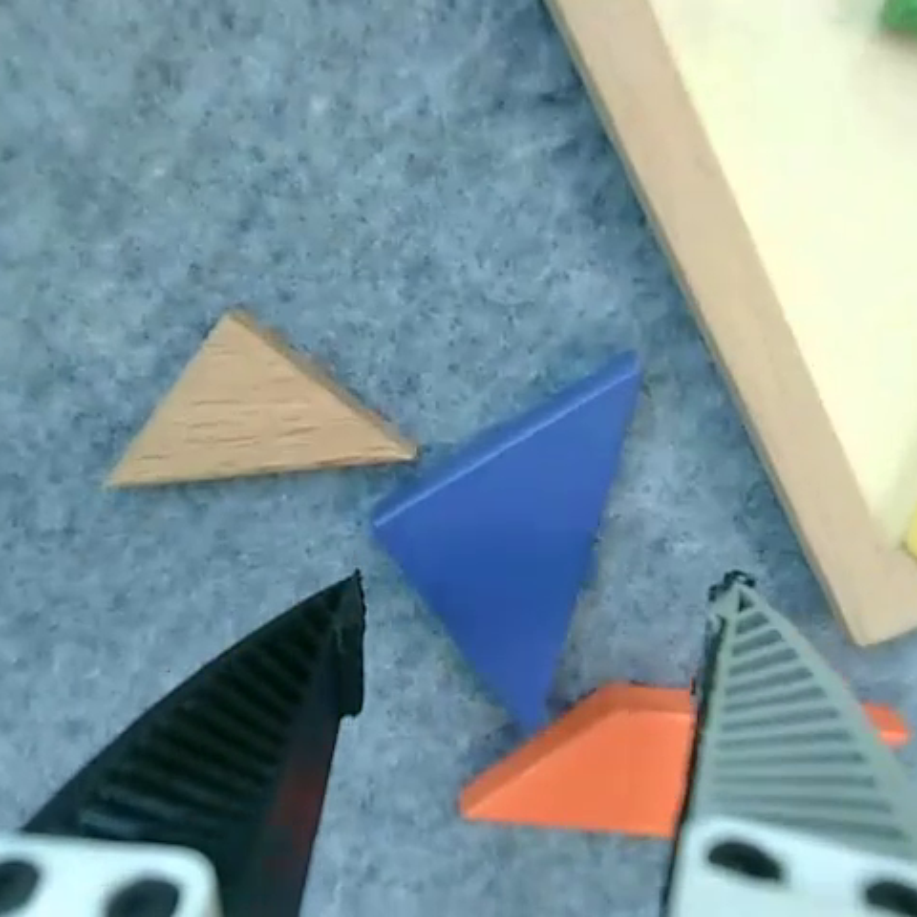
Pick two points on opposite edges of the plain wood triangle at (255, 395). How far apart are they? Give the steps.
True span ~ 2.3 cm
Edge pixels: (248, 318), (263, 472)
Span in pixels = sqrt((263 - 248)**2 + (472 - 318)**2) = 155 px
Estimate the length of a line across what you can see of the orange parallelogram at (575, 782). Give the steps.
True span ~ 2.2 cm
Edge pixels: (571, 829), (583, 699)
Span in pixels = sqrt((583 - 571)**2 + (829 - 699)**2) = 131 px
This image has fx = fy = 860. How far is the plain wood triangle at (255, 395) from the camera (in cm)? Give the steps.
Depth = focal length * true span / span in pixels = 860 * 2.3 / 155 = 12.8 cm
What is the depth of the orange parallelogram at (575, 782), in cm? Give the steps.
Depth = focal length * true span / span in pixels = 860 * 2.2 / 131 = 14.4 cm
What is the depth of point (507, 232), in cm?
12.3
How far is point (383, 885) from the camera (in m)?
0.168
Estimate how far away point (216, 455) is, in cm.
12.8
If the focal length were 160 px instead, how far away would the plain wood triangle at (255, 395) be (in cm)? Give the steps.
Depth = focal length * true span / span in pixels = 160 * 2.3 / 155 = 2.4 cm
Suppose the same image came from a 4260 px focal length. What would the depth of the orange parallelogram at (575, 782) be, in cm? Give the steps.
Depth = focal length * true span / span in pixels = 4260 * 2.2 / 131 = 71.5 cm
